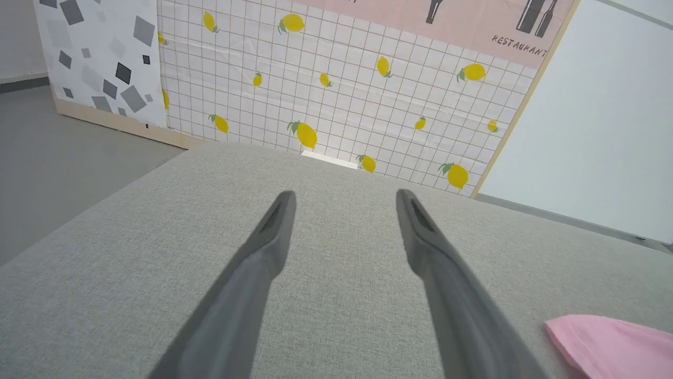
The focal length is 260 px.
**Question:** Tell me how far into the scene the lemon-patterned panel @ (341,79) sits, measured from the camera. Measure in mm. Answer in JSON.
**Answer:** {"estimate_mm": 847}

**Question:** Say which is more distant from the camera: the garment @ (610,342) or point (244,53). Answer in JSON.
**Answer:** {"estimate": "point (244,53)"}

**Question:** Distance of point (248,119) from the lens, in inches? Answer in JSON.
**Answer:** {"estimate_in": 37.7}

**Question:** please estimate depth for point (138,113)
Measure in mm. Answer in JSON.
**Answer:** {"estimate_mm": 1011}

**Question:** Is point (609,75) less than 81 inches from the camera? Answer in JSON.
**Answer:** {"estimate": true}

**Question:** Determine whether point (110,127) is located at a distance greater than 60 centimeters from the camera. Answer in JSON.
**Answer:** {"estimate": true}

